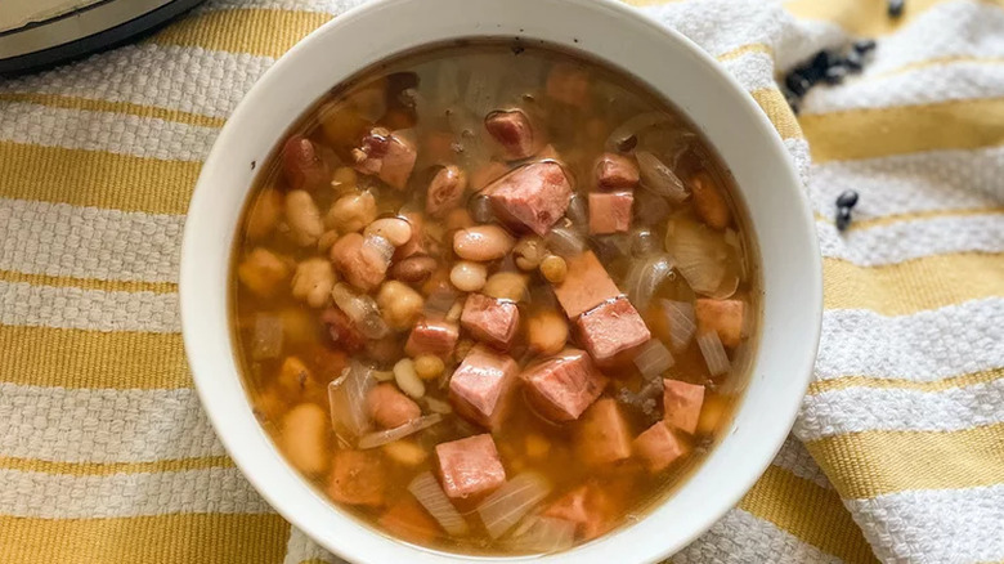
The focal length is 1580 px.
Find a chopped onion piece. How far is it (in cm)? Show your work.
Location: (398, 432)
Endpoints: (358, 446), (442, 416)
Size in the image = sqrt((442 - 358)^2 + (446 - 416)^2) = 89 px
Actual size: about 2.1 cm
Distance = focal length * actual size / size in the image = 1580 * 2.1 / 89 = 37.3 cm
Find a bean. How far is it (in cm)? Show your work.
Location: (482, 242)
Endpoints: (453, 244), (512, 242)
Size in the image = sqrt((512 - 453)^2 + (244 - 242)^2) = 59 px
Actual size: about 1.4 cm
Distance = focal length * actual size / size in the image = 1580 * 1.4 / 59 = 37.5 cm
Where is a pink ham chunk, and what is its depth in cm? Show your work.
Location: (532, 196)
Endpoints: (491, 202), (570, 188)
Size in the image = sqrt((570 - 491)^2 + (202 - 188)^2) = 80 px
Actual size: about 1.9 cm
Distance = focal length * actual size / size in the image = 1580 * 1.9 / 80 = 37.5 cm
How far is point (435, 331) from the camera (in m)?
0.369
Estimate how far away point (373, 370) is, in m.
0.372
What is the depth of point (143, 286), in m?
0.399
